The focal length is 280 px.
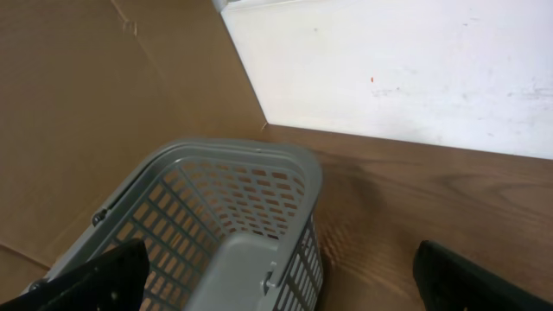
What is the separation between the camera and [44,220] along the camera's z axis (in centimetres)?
45.7

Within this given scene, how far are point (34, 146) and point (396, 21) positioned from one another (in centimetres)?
63.8

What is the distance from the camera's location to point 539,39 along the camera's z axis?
0.421 metres

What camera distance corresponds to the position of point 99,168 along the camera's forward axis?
0.514 metres

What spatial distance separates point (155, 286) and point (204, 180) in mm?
199

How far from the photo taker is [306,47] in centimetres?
63.9

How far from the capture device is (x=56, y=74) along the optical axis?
436 millimetres

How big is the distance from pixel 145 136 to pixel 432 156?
624 millimetres

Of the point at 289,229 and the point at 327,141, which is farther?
the point at 327,141

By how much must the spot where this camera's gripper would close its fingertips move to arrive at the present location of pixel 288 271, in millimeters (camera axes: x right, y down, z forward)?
(10, 76, 170)

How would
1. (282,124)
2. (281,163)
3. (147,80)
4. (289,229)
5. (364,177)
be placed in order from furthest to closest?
(282,124), (364,177), (147,80), (281,163), (289,229)

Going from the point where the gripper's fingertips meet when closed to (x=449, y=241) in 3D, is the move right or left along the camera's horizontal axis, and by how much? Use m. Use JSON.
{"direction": "right", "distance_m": 0.303}

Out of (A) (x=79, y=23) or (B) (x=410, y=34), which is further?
(B) (x=410, y=34)

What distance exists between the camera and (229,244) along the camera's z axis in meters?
0.598

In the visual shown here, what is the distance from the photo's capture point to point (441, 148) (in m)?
0.635

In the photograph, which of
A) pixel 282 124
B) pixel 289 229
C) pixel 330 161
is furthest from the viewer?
pixel 282 124

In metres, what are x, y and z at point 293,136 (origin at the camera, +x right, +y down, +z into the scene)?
(0.044, -0.057, 0.833)

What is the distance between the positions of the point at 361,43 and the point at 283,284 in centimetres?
49.2

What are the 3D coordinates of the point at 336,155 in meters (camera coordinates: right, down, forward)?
(0.150, -0.003, 0.726)

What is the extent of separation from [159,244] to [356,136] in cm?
53.3

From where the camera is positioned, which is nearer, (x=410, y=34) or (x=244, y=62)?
(x=410, y=34)

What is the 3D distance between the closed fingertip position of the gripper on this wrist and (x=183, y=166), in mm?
414

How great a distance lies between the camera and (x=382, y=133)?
706 millimetres

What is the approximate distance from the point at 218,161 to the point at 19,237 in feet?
1.087

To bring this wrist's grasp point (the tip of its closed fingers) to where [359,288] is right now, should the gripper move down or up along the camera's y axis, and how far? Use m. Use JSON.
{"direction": "down", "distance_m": 0.196}

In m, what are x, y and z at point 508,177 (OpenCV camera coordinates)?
(0.446, 0.042, 0.538)

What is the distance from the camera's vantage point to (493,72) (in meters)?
0.482
